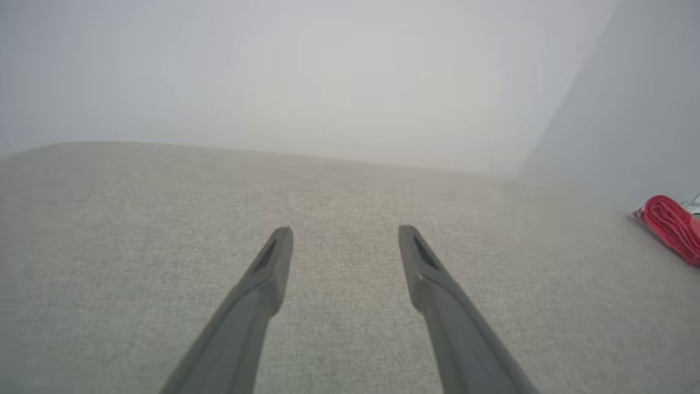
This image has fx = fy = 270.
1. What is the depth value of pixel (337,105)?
54.3 centimetres
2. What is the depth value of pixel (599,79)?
60.0 centimetres
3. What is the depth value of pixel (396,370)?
16.7 centimetres
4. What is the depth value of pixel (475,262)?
25.2 centimetres
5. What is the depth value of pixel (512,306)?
22.0 centimetres
